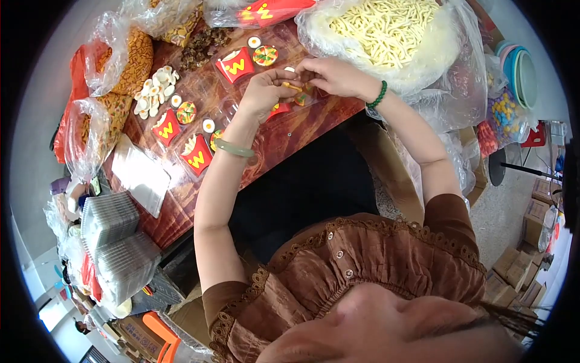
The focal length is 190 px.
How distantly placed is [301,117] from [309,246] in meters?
0.265

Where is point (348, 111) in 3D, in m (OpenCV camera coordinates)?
(0.119, -0.163, 0.376)

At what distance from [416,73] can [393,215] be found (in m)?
1.019

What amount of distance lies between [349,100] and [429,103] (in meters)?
0.220

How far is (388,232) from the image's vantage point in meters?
0.254

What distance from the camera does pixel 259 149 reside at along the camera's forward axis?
400mm

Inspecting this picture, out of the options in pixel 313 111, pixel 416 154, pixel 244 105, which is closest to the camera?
pixel 244 105

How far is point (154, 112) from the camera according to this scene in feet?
1.240

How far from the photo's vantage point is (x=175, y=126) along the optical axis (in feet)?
1.231

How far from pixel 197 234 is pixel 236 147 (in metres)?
0.170

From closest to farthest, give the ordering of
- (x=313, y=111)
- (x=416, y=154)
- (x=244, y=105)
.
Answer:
(x=244, y=105), (x=416, y=154), (x=313, y=111)

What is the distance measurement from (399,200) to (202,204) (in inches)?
32.13

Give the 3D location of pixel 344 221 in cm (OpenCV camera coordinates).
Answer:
(7.7, 5.6, 27.6)

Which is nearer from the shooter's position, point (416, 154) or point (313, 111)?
point (416, 154)

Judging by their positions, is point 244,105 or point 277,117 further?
point 277,117

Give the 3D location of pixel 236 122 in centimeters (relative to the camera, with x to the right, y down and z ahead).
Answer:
(-8.9, -9.6, 26.4)

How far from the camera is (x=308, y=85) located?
0.333m

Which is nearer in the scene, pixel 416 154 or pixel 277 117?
pixel 416 154

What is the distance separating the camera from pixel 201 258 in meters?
0.271

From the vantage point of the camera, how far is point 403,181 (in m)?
0.611

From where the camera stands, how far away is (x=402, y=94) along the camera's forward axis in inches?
12.03

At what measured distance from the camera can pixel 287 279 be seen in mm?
243

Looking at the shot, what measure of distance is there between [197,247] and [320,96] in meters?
0.383
